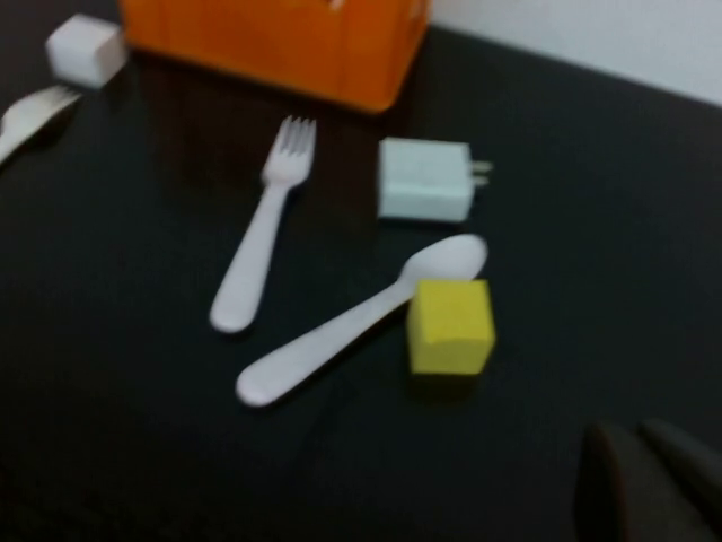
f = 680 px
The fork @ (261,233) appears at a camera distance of 15 in.
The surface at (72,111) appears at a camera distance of 17 in.
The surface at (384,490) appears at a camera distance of 12 in.
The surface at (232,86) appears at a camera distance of 19 in.
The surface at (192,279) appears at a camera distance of 15 in.
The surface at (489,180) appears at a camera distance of 17 in.
